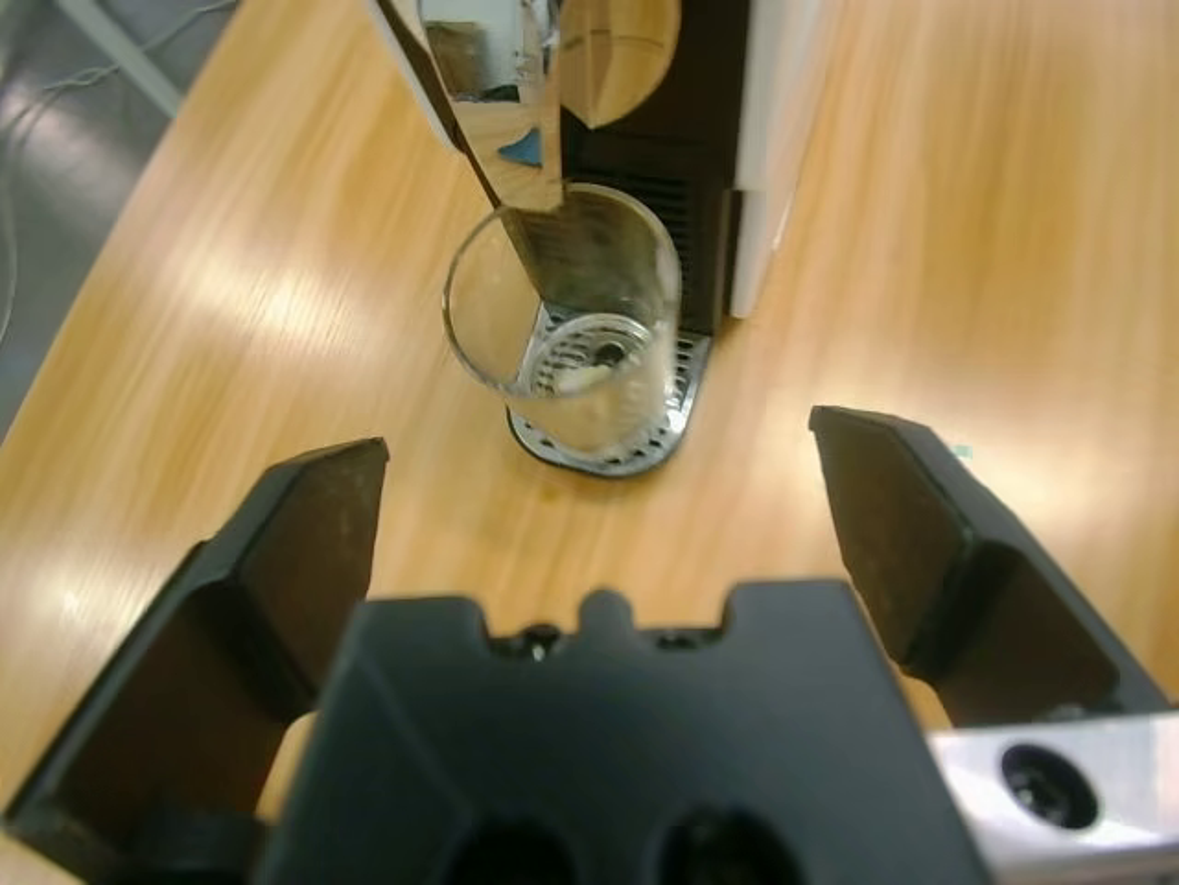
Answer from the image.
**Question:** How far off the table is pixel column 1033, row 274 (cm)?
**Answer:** 0.0 cm

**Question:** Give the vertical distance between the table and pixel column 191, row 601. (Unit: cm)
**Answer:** 19.1 cm

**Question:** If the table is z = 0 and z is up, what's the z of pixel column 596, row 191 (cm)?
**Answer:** 10.9 cm

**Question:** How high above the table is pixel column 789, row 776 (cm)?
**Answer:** 20.3 cm

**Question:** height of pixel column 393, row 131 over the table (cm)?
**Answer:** 0.0 cm

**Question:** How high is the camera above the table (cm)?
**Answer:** 25.1 cm

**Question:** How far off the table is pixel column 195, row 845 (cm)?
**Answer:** 19.7 cm

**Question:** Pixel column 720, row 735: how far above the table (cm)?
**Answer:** 20.1 cm

